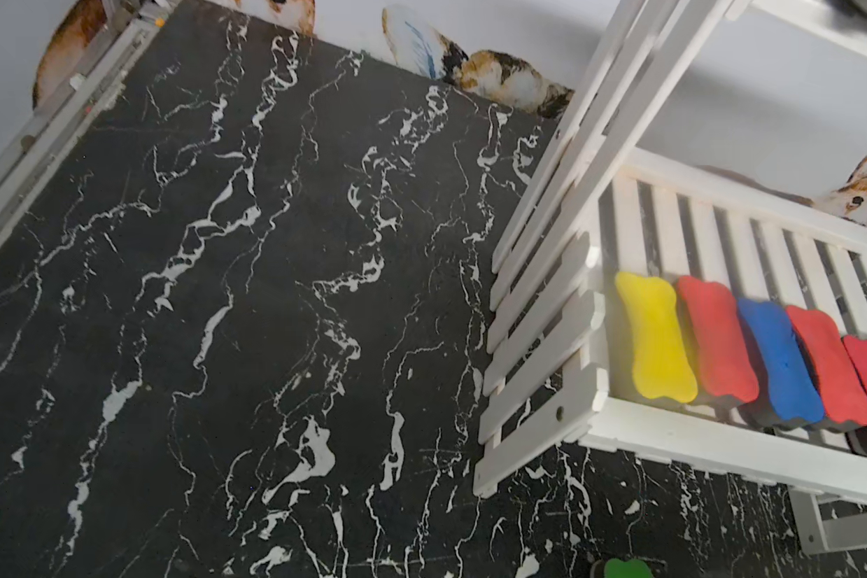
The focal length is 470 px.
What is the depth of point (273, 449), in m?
0.309
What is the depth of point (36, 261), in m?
0.322
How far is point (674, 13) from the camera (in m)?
0.202
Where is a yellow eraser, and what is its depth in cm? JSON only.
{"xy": [665, 377], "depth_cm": 23.2}
